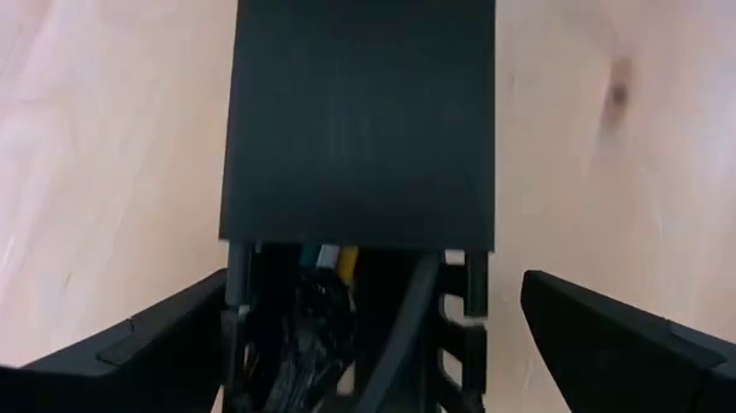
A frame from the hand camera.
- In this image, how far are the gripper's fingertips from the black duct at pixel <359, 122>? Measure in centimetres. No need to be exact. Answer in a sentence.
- From the fingertips, the distance to the black duct at pixel <359, 122> comes to 5 cm.
